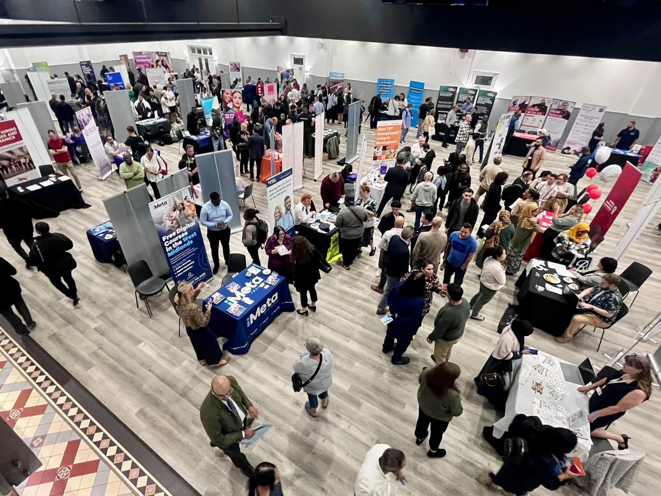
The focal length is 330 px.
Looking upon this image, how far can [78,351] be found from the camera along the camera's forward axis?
4465mm

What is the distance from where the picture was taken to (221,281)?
5.90 m

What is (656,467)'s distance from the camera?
3.85m

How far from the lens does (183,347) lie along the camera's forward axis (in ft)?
15.3

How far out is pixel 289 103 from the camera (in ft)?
45.3

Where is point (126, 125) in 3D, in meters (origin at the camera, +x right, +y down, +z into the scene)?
(-6.96, -4.17, 10.82)

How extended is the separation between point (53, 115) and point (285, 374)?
52.2 feet

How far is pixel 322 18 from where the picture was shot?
20.0 feet

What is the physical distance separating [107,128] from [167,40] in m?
11.0

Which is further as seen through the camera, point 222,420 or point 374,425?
point 374,425

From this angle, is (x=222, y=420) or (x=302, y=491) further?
(x=302, y=491)

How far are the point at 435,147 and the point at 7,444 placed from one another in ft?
45.5

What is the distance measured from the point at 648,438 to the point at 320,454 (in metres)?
3.86

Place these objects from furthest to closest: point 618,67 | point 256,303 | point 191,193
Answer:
point 618,67, point 191,193, point 256,303

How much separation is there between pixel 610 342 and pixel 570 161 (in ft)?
32.2

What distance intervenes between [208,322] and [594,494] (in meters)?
4.48

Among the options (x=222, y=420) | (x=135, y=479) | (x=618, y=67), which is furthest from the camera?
(x=618, y=67)

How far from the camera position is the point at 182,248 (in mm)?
5206

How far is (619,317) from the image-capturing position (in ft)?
16.5

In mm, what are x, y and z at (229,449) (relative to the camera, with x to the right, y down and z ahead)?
(-951, 1871, 3016)

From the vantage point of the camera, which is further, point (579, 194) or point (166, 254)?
point (579, 194)

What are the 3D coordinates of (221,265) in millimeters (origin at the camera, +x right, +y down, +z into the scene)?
(-2126, 340, 6286)

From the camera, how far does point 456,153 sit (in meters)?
8.26
